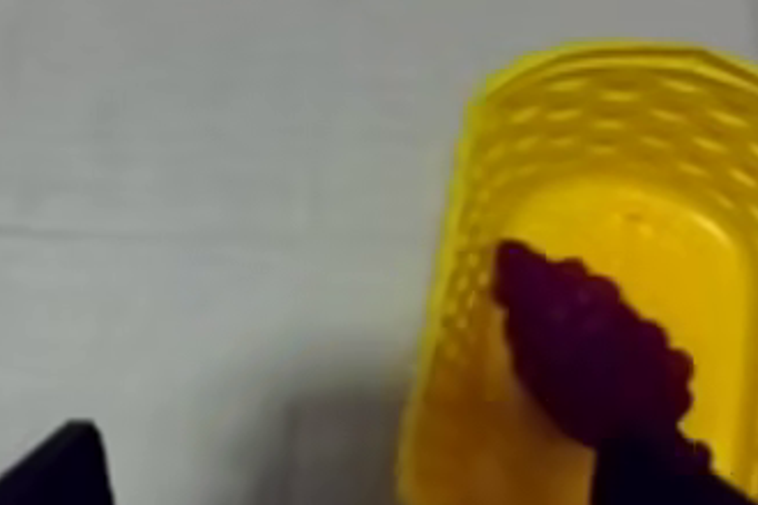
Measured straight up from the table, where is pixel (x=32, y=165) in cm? ~0.0 cm
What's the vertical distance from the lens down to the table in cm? ~39.2 cm
